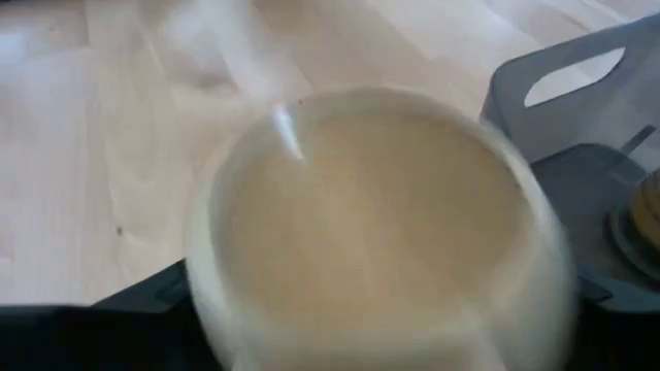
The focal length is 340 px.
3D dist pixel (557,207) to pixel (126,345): 210 millimeters
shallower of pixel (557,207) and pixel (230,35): Pixel (557,207)
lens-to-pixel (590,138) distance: 203 millimeters
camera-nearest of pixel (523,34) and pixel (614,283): Pixel (614,283)
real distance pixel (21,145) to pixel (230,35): 179 millimeters
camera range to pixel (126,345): 44 millimeters
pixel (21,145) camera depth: 226 millimeters
